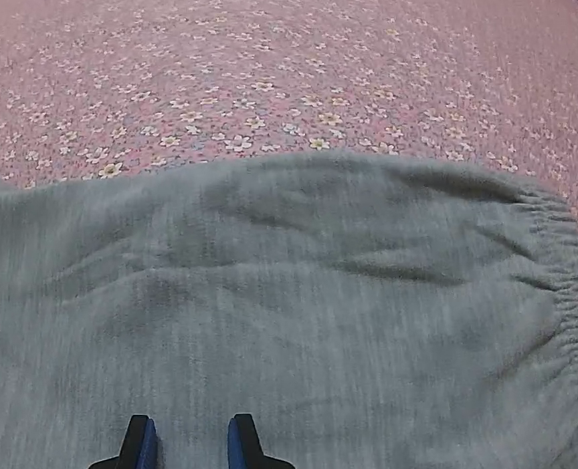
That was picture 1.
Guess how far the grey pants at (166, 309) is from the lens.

4.4 in

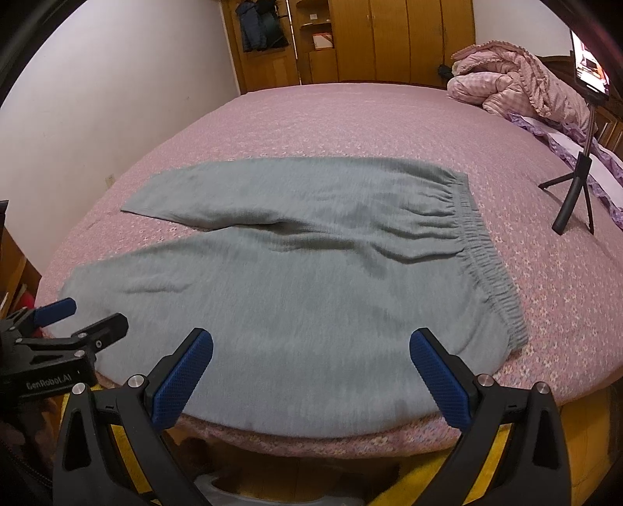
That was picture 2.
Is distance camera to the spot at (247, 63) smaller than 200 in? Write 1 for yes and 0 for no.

1

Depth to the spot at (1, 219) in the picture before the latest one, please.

4.9 in

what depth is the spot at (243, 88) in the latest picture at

86.4 in

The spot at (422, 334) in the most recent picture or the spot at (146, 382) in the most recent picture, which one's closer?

the spot at (146, 382) in the most recent picture

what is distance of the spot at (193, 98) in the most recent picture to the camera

62.3 in

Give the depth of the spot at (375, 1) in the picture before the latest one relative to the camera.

12.2 in

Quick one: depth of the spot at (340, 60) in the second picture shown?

64.0 in

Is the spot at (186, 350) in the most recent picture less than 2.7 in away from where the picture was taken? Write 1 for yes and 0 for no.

0

